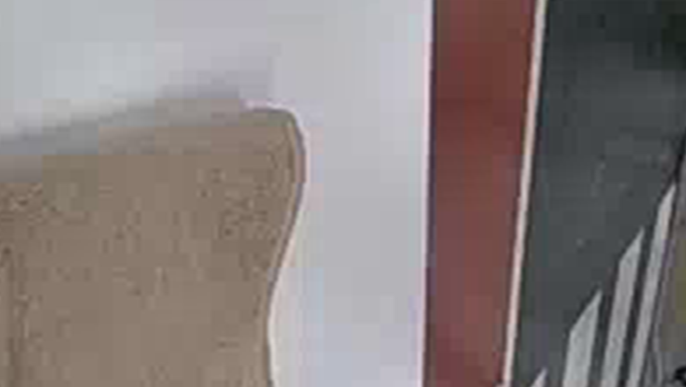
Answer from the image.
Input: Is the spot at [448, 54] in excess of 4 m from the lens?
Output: Nope.
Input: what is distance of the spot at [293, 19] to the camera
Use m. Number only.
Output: 0.420
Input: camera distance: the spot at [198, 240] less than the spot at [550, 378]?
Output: Yep.
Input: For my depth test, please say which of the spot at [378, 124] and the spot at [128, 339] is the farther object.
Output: spot at [378, 124]
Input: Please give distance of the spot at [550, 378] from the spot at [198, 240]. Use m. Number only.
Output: 4.495
